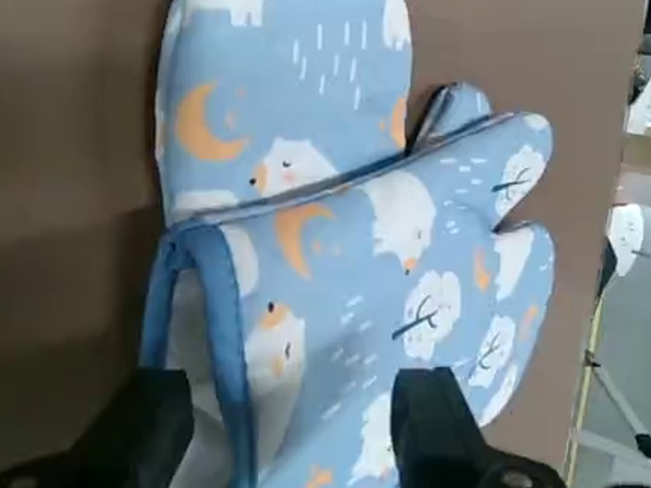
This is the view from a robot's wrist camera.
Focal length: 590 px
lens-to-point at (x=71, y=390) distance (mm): 189
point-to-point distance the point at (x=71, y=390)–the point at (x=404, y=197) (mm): 127
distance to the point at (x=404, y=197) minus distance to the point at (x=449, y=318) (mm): -42
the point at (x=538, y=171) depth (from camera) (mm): 281
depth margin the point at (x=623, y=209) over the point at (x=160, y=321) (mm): 1910
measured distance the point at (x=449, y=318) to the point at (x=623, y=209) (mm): 2097
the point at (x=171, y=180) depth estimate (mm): 173
